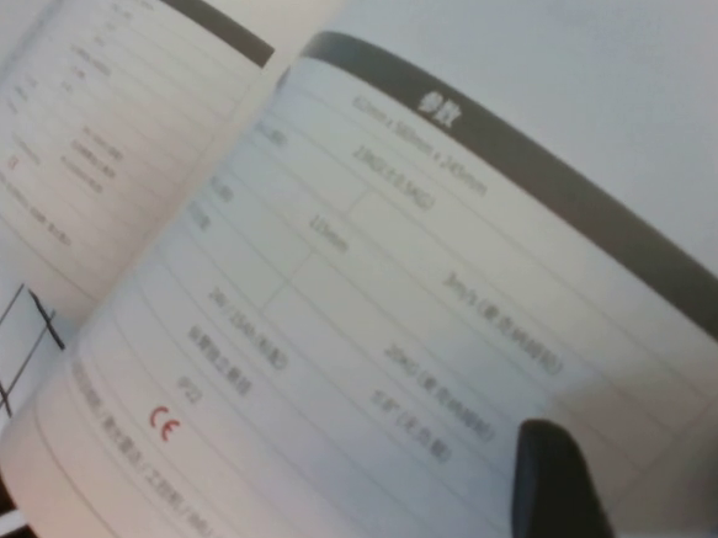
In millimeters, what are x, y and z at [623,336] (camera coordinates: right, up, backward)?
(45, -11, -126)

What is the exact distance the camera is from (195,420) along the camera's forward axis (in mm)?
142

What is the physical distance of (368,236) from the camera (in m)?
0.140

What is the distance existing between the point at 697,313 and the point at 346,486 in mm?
67

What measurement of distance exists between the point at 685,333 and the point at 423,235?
1.87 inches

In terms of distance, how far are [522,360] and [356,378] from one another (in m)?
0.029

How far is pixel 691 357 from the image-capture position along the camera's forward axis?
125 millimetres

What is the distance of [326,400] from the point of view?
0.135 meters

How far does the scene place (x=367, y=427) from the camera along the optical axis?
0.132 m

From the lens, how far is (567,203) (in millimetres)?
132

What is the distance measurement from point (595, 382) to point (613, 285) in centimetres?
1.7

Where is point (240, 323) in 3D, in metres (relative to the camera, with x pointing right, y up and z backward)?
(-0.023, -0.010, -0.143)

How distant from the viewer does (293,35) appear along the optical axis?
24.3 centimetres

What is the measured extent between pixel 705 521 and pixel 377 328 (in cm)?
6.6

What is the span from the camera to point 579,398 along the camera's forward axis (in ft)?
0.415

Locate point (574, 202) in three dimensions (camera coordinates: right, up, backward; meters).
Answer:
(0.038, 0.012, -0.132)

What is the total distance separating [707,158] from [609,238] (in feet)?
0.075

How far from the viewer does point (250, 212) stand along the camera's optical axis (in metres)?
0.151
